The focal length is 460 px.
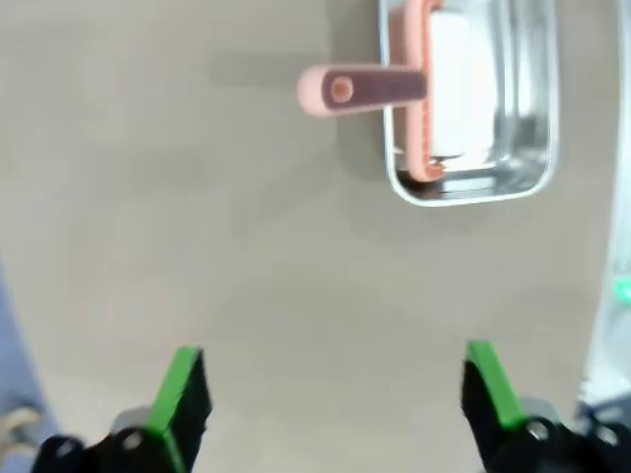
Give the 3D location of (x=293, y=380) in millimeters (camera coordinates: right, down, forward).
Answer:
(-21, 136, 419)

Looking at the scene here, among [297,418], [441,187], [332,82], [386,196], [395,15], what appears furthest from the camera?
[297,418]

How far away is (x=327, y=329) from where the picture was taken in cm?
40.3

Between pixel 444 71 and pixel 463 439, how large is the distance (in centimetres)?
39.6

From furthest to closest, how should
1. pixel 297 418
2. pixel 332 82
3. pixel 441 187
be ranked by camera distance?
1. pixel 297 418
2. pixel 441 187
3. pixel 332 82

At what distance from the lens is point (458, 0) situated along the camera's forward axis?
1.029ft

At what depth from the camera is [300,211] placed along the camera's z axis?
36.4cm

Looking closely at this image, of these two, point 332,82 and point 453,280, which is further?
point 453,280

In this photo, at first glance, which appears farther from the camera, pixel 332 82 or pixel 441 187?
pixel 441 187

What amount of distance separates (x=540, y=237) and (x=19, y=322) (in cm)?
50.5

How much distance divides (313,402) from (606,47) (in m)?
0.437

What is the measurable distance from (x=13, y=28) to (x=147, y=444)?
36.5 cm

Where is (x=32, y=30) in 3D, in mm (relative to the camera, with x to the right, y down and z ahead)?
(-232, -166, 297)

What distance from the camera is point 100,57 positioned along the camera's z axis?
31.1cm

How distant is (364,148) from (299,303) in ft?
0.467

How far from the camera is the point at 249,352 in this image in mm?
405

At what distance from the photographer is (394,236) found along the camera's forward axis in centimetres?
37.7

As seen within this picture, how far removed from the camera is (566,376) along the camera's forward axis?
45.2cm

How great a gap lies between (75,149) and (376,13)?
0.261 m

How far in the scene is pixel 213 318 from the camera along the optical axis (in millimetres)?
391

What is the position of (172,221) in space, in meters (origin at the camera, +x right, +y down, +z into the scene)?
(-0.116, -0.012, 0.359)

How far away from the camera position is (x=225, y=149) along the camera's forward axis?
343mm

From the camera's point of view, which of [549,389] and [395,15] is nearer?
[395,15]
